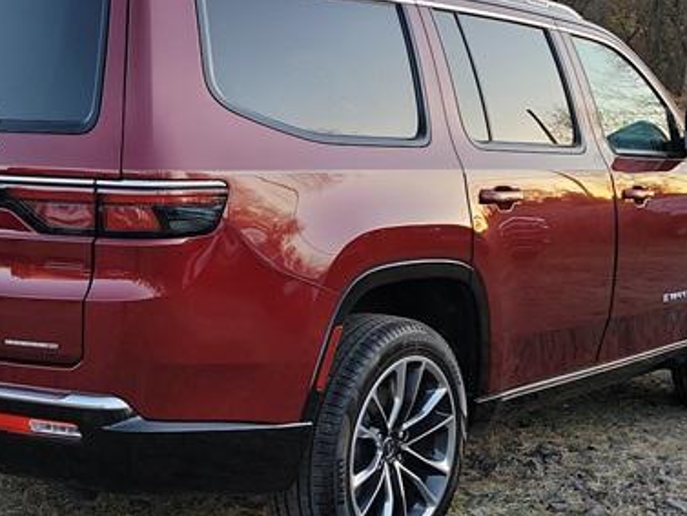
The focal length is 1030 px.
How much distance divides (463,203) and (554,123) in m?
0.88

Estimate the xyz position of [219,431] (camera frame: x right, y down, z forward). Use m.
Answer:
(-0.33, 0.46, 2.74)

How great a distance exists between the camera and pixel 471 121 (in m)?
3.64

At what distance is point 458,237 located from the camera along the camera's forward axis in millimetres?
3382

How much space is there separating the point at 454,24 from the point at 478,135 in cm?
42

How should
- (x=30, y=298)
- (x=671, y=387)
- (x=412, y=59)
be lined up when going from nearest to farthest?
(x=30, y=298) → (x=412, y=59) → (x=671, y=387)

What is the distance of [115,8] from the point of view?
8.74ft

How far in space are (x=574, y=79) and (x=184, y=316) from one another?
234 centimetres

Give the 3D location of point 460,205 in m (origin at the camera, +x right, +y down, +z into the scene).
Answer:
(0.38, -0.17, 3.41)

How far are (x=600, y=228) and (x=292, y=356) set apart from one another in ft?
5.74

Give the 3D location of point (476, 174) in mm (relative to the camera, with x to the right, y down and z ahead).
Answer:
(448, -284, 3529)

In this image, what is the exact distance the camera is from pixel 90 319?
2.54m

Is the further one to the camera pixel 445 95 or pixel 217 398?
pixel 445 95

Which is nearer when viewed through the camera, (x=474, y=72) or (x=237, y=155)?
(x=237, y=155)

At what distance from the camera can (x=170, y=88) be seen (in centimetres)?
263

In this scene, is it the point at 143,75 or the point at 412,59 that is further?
the point at 412,59

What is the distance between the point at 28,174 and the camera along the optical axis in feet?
8.44

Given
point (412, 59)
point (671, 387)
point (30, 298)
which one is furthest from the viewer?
point (671, 387)

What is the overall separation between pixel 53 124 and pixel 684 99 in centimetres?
4149

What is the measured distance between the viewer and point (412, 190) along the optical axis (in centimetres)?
324

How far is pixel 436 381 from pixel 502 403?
48 cm

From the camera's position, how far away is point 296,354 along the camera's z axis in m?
2.83

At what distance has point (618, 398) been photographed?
550 centimetres
